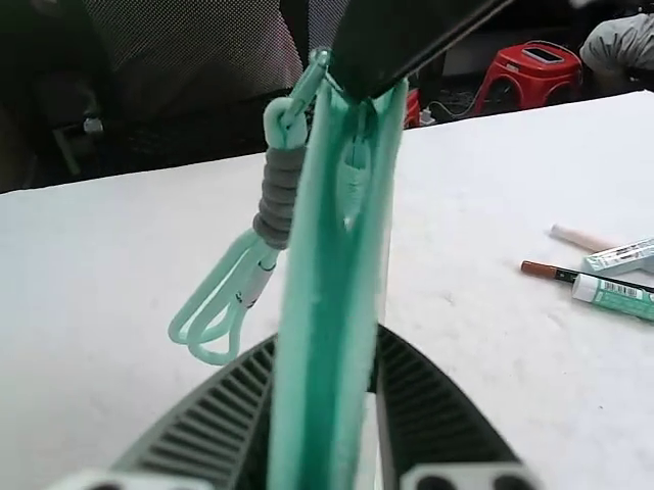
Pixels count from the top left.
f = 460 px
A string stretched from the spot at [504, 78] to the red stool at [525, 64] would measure ten centimetres.
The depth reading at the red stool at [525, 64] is one hundred seventy-one centimetres.
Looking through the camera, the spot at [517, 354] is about thirty-two centimetres away.
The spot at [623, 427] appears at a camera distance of twenty-eight centimetres.
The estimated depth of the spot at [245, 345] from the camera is thirty-two centimetres.
